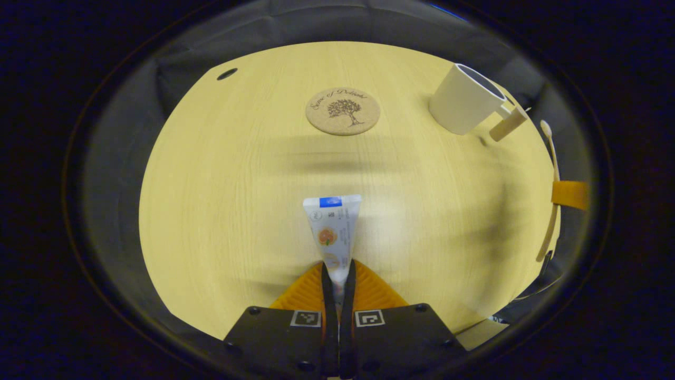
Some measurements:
[INFO] point <309, 66> distance to camera: 222 millimeters.
[INFO] point <320, 85> distance to camera: 205 millimeters.
[INFO] point <272, 201> distance from viewpoint: 159 millimeters.
[INFO] depth reading for point <284, 272>: 141 millimeters.
[INFO] far object point <318, 84> vs point <459, 93>: Point <318, 84>.
